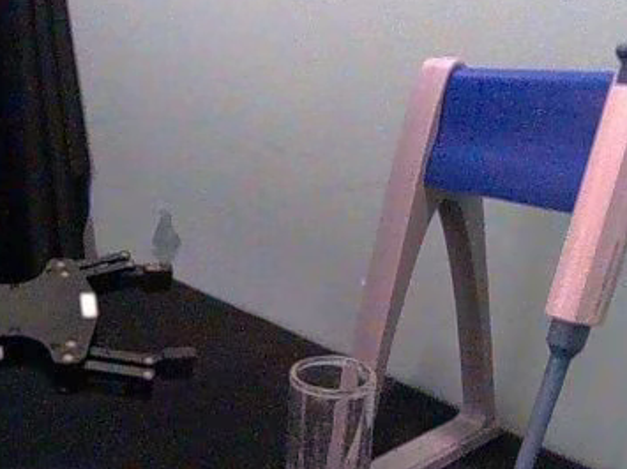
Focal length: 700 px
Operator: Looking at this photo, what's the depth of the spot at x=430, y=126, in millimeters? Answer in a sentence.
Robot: The spot at x=430, y=126 has a depth from the camera of 397 millimeters.
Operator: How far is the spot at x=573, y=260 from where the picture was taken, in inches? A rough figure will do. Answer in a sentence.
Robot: The camera is separated from the spot at x=573, y=260 by 12 inches.
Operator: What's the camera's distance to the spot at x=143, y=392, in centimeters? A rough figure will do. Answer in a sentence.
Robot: The spot at x=143, y=392 lies at roughly 37 centimeters from the camera.
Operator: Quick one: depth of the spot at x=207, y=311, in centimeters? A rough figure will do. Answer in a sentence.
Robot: Seen from the camera, the spot at x=207, y=311 lies at a depth of 77 centimeters.
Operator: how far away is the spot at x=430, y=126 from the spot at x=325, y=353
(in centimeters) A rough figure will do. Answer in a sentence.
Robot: The segment joining the spot at x=325, y=353 and the spot at x=430, y=126 has a length of 33 centimeters.
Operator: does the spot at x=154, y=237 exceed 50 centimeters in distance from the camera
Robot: yes
